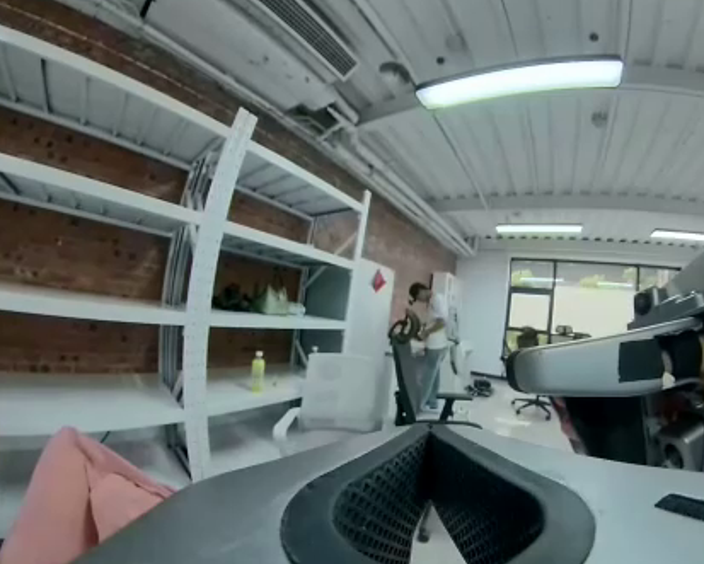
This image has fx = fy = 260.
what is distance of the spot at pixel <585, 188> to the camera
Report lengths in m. 2.19 m
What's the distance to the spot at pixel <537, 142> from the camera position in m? 1.88 m
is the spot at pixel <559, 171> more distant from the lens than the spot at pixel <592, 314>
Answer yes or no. No
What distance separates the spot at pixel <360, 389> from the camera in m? 1.45 m
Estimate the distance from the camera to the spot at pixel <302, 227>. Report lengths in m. 2.34 m
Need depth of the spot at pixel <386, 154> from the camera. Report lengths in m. 2.86 m
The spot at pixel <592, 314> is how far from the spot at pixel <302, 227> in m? 5.05 m
